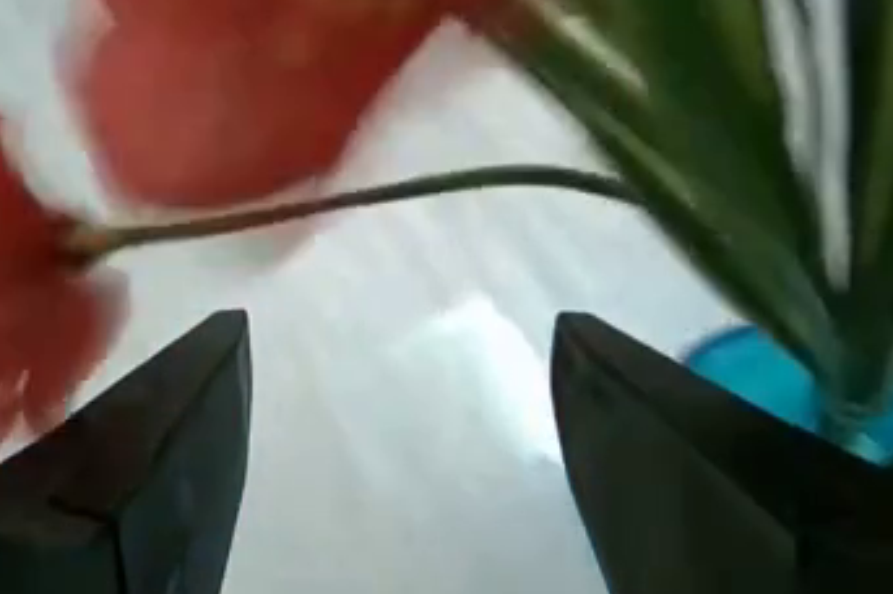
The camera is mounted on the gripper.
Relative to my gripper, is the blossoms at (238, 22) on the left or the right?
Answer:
left
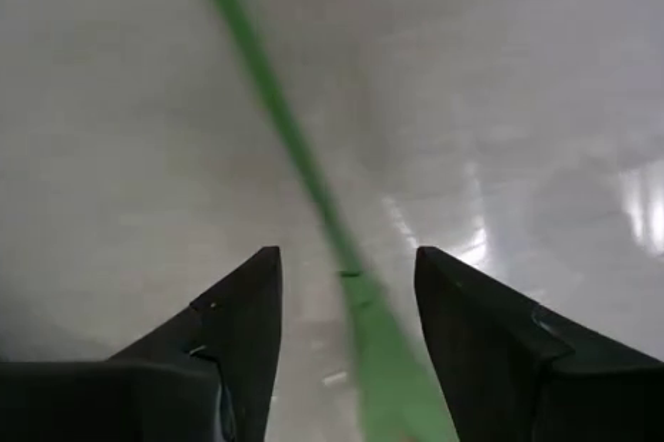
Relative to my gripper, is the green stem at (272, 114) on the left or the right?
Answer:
left
